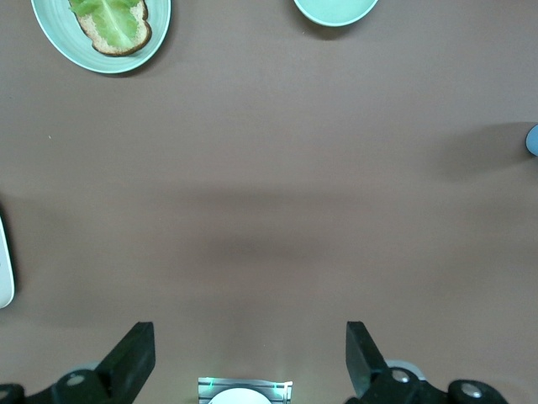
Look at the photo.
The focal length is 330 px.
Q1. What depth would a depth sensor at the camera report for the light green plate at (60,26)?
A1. 48.2 cm.

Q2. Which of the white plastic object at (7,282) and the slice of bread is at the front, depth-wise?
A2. The slice of bread.

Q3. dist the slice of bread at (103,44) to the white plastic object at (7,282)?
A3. 44.7 cm.

